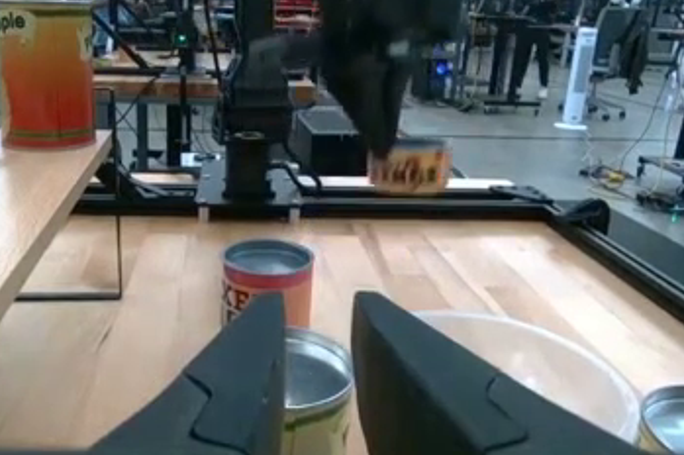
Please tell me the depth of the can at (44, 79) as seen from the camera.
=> 0.428 m
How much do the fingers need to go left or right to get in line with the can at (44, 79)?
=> Left by 0.159 m
